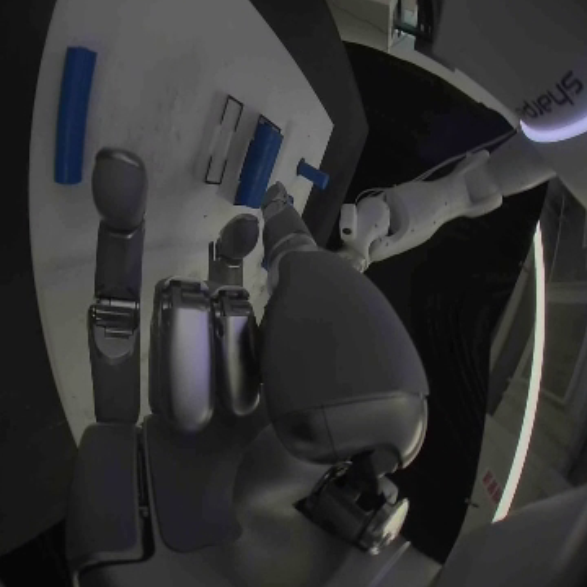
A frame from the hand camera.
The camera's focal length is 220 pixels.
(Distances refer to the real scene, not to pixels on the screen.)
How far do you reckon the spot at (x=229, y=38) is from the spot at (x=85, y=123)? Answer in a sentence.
The spot at (x=229, y=38) and the spot at (x=85, y=123) are 4.4in apart.
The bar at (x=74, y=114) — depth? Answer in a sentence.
The depth of the bar at (x=74, y=114) is 1.9in.
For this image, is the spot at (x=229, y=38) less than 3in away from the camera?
Nope
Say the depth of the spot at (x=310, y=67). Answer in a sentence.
The spot at (x=310, y=67) has a depth from the camera of 8.1in.
